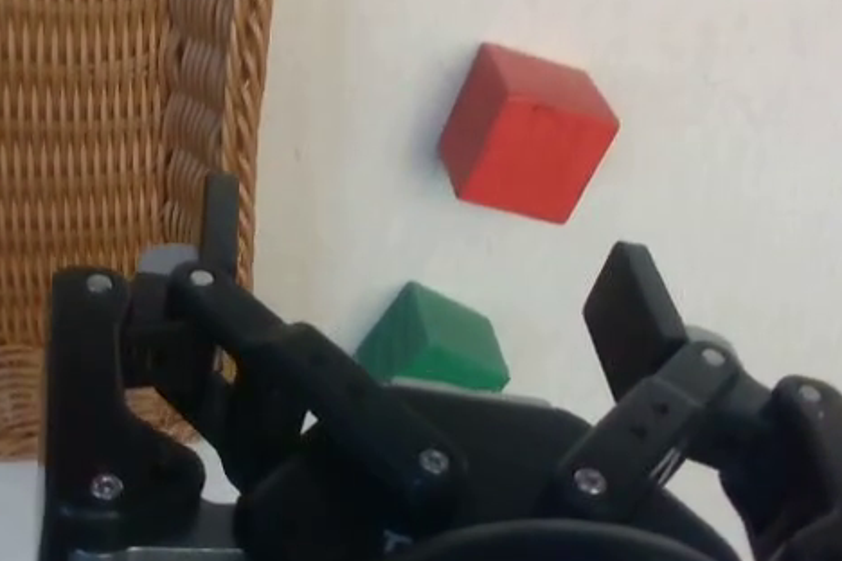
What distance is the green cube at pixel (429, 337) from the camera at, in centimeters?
50.1 centimeters

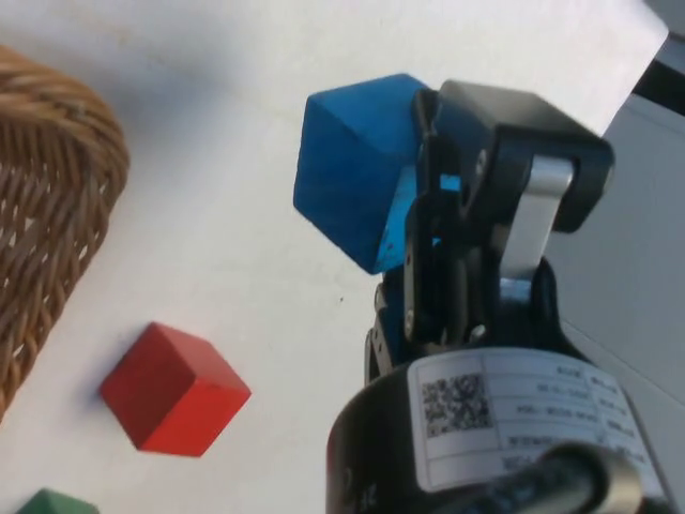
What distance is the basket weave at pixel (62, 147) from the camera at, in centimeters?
21.3 centimeters

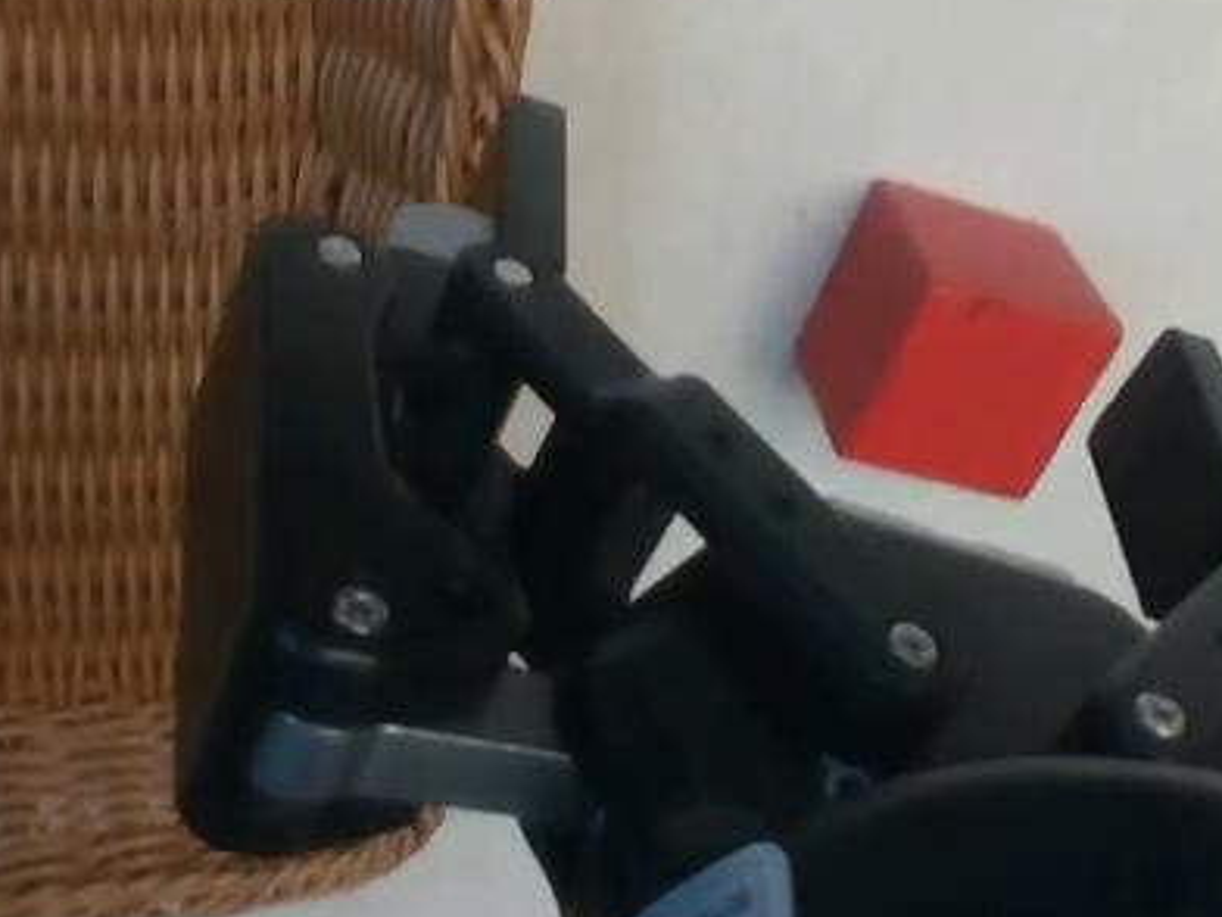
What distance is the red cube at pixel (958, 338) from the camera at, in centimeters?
41.3 centimeters

